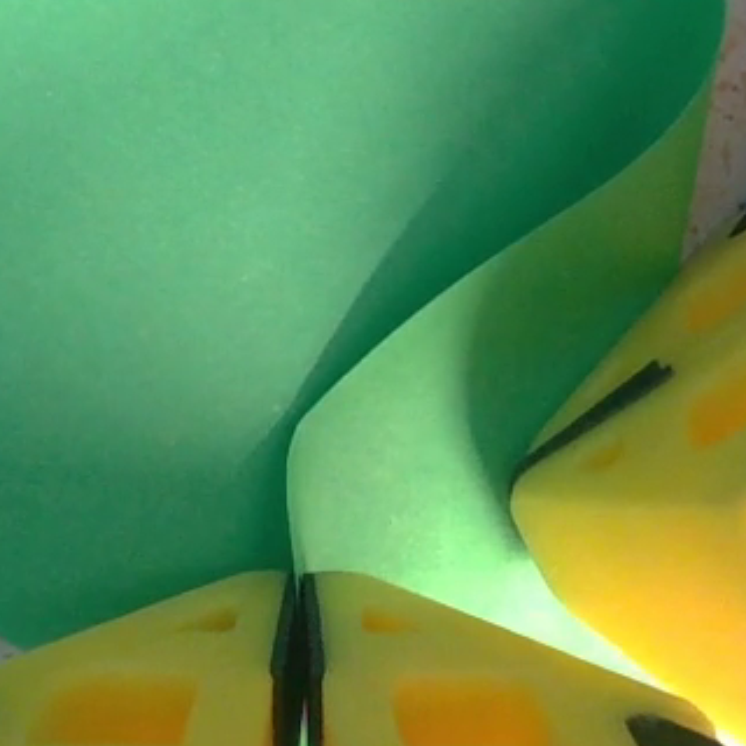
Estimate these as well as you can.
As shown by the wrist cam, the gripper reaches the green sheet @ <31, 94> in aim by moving up.
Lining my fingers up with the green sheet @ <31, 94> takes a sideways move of 1.0 inches left.
